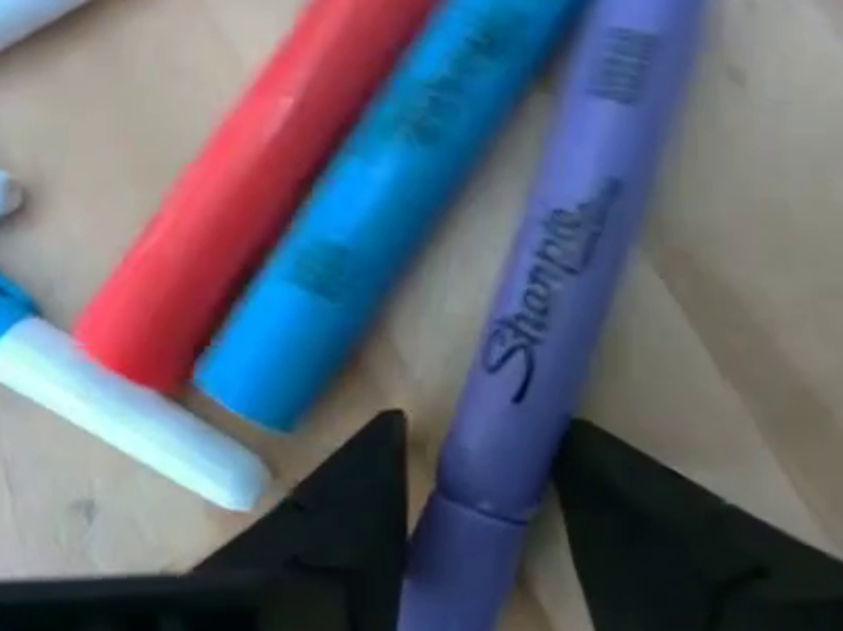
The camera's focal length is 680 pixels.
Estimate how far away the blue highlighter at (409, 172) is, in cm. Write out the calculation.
Actual span: about 1.7 cm
Endpoints: (352, 134), (451, 200)
Span in pixels = sqrt((451 - 352)^2 + (200 - 134)^2) = 119 px
Depth = focal length * actual span / span in pixels = 680 * 1.7 / 119 = 9.7 cm
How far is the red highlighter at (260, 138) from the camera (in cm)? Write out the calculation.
Actual span: about 1.6 cm
Endpoints: (226, 116), (314, 174)
Span in pixels = sqrt((314 - 226)^2 + (174 - 116)^2) = 105 px
Depth = focal length * actual span / span in pixels = 680 * 1.6 / 105 = 10.4 cm
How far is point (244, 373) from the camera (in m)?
0.10
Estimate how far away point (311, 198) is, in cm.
10.3
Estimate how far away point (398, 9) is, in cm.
10.1
